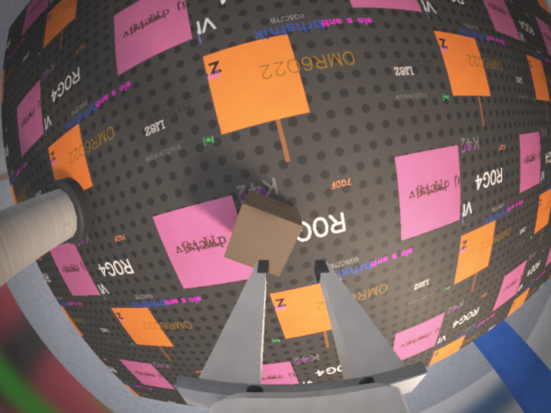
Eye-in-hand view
Q: Tell me whether the block is left or right of the end effector. Use a full sentence.
A: From the hand's current position, the block is to the left.
Q: How far must the fingertips go to be at the spot at (352, 24)? Use a full sentence.
A: Measured from the fingertips, the spot at (352, 24) is 23.3 centimetres away.
Q: In the wrist view, how should the gripper be shifted to sit in line with the spot at (100, 174)? Use a full sentence.
A: In the plane normal to the approach direction, the tool must move to align with the spot at (100, 174) by 21.8 centimetres left and 5.4 centimetres up.
